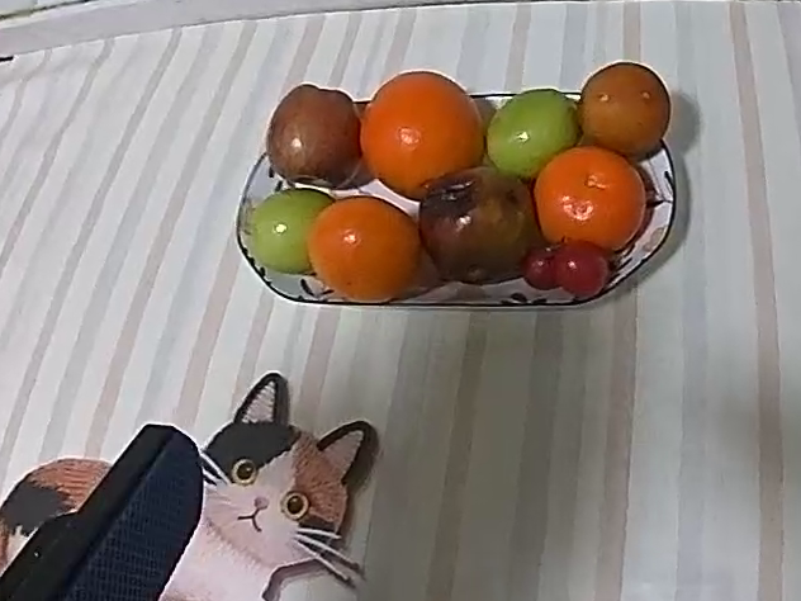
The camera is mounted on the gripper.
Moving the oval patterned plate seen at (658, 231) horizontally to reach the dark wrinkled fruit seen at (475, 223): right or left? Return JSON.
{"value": "left"}
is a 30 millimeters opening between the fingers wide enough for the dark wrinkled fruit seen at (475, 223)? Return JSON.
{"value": false}
